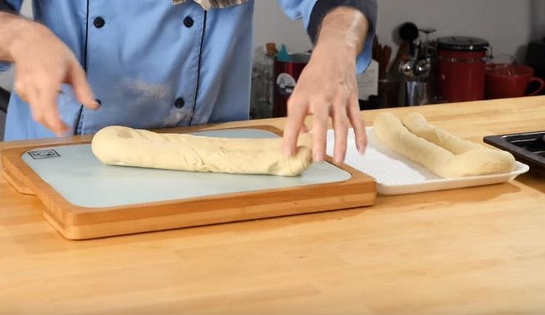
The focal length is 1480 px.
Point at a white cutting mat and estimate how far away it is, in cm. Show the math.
Location: (158, 184)
Opposite edges: (38, 175), (349, 175)
Apparent size = 349 - 38 = 311 px
Physical size ≈ 38.0 cm
Distance = focal length * physical size / apparent size = 1480 * 38.0 / 311 = 180.8 cm
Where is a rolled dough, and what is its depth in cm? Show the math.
Location: (196, 152)
Opposite edges: (91, 143), (309, 161)
Apparent size = sqrt((309 - 91)^2 + (161 - 143)^2) = 219 px
Physical size ≈ 27.2 cm
Distance = focal length * physical size / apparent size = 1480 * 27.2 / 219 = 183.8 cm
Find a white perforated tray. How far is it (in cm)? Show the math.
Location: (407, 169)
Opposite edges: (328, 153), (525, 172)
Apparent size = sqrt((525 - 328)^2 + (172 - 153)^2) = 198 px
Physical size ≈ 25.4 cm
Distance = focal length * physical size / apparent size = 1480 * 25.4 / 198 = 189.9 cm
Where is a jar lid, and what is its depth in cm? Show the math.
Location: (463, 44)
Opposite edges: (437, 42), (489, 45)
Apparent size = sqrt((489 - 437)^2 + (45 - 42)^2) = 52 px
Physical size ≈ 11.8 cm
Distance = focal length * physical size / apparent size = 1480 * 11.8 / 52 = 335.8 cm
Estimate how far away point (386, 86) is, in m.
3.406
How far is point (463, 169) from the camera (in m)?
1.875
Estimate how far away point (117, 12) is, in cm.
208.8
